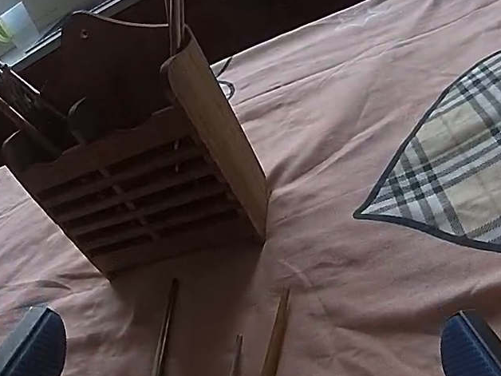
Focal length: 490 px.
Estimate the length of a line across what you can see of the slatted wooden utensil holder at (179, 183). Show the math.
Real span ≈ 18.5 cm
Edge pixels: (63, 27), (179, 254)
Span in pixels = √((179 − 63)² + (254 − 27)²) = 255 px
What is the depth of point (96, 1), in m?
1.660
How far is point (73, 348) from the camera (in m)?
0.328
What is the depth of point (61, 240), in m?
0.461
